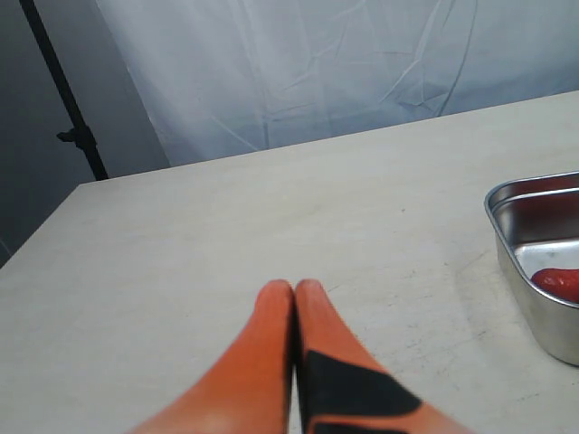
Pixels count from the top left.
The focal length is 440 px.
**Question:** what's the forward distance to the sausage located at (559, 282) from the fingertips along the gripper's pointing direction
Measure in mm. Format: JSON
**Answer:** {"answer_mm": 185}

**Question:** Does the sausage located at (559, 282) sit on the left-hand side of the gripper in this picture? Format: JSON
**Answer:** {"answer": false}

